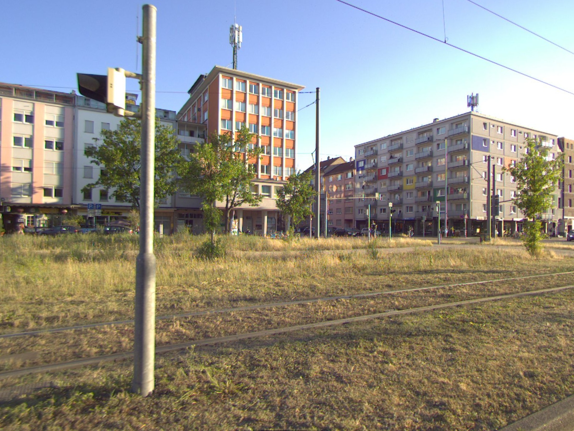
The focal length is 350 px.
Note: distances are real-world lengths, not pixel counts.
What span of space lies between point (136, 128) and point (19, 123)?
52.5 m

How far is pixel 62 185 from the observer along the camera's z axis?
45.4 metres

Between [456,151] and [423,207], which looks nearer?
[456,151]

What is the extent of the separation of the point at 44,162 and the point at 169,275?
1783 inches

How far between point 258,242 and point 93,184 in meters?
27.6

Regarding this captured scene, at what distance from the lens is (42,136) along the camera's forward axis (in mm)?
44422

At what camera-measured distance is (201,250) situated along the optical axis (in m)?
14.5

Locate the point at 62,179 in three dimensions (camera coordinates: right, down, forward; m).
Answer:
(-29.22, -4.44, 45.42)

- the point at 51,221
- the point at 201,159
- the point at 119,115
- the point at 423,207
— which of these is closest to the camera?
the point at 119,115

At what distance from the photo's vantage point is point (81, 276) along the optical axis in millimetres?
8526

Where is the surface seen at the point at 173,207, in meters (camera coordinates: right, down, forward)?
(-16.94, -1.15, 52.20)

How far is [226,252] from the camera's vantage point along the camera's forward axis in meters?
14.7

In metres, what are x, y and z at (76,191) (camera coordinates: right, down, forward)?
(-27.82, -3.05, 46.22)

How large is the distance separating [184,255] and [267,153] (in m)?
40.9

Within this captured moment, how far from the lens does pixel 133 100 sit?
292 centimetres

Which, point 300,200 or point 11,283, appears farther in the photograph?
point 300,200

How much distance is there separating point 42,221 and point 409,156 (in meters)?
64.6

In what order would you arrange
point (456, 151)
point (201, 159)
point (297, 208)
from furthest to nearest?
point (456, 151) → point (297, 208) → point (201, 159)

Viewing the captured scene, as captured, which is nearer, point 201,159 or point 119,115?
point 119,115

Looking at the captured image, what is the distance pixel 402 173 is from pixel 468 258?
63255 mm

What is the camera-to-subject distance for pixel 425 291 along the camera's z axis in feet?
26.3

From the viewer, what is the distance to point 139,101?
2.84 metres

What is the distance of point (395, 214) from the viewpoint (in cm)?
7502
